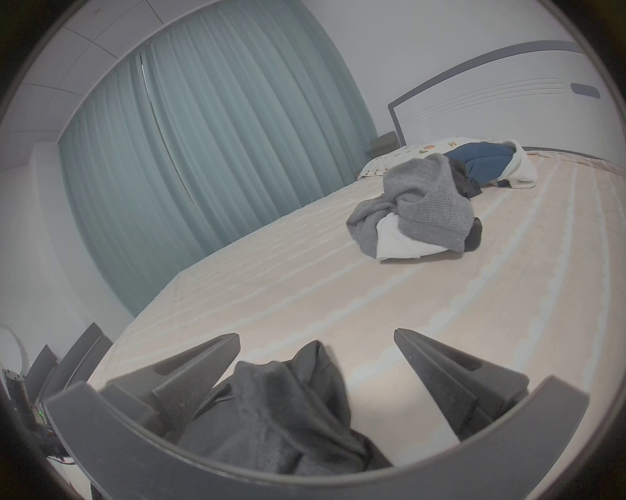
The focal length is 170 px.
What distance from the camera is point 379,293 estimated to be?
7.60 inches

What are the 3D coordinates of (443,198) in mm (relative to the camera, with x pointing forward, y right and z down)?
(165, 156, -61)

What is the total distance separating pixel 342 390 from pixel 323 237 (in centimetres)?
34.9

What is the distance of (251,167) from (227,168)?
7.74 inches

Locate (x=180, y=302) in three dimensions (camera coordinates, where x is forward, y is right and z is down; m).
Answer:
(0.474, -0.451, 0.177)

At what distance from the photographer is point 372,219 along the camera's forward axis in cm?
28.6

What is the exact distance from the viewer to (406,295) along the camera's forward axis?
17.2 cm

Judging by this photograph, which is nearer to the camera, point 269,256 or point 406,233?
point 406,233

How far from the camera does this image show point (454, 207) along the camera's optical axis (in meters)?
0.16

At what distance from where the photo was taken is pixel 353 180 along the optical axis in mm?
1449

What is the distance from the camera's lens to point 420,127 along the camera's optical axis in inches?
32.06

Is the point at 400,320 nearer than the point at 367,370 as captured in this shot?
No

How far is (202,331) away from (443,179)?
0.46m

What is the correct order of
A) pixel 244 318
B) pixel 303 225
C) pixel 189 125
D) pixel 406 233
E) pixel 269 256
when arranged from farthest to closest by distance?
pixel 189 125
pixel 303 225
pixel 269 256
pixel 244 318
pixel 406 233

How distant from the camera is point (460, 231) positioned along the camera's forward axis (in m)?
0.15

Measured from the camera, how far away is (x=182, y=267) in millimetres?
1329

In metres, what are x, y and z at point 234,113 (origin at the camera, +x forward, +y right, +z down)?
(1.022, -0.606, -1.068)

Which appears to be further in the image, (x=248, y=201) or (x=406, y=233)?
(x=248, y=201)

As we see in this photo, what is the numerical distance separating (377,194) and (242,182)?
107.7cm

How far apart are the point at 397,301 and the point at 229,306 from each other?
30.9cm

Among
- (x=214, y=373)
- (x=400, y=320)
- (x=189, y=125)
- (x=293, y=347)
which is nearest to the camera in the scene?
(x=214, y=373)

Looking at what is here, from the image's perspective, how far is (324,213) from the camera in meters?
0.66

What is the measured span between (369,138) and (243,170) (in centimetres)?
116.0
